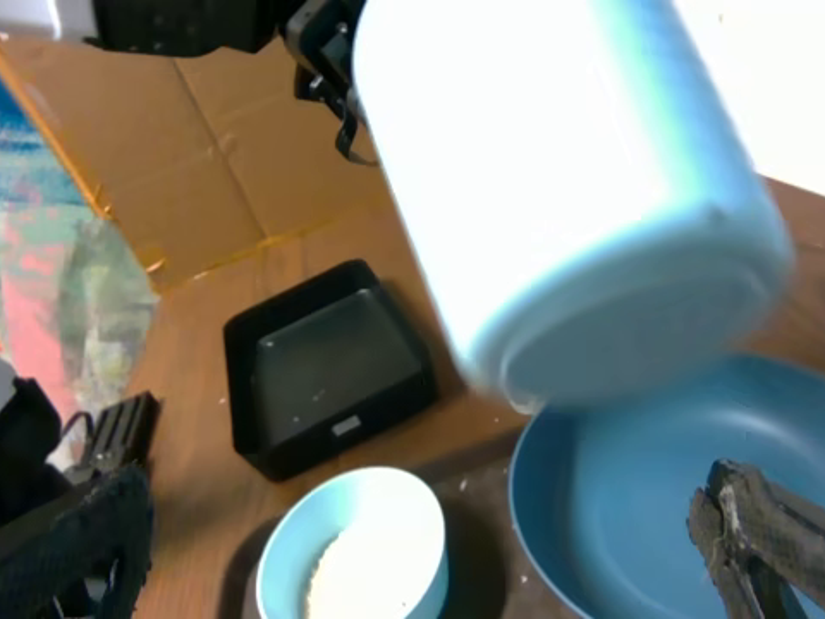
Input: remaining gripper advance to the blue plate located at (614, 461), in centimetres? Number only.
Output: 22.5
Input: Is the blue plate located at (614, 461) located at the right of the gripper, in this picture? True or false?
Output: true
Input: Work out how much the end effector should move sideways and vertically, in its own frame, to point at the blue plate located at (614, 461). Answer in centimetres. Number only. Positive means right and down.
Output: 13.1, 17.8
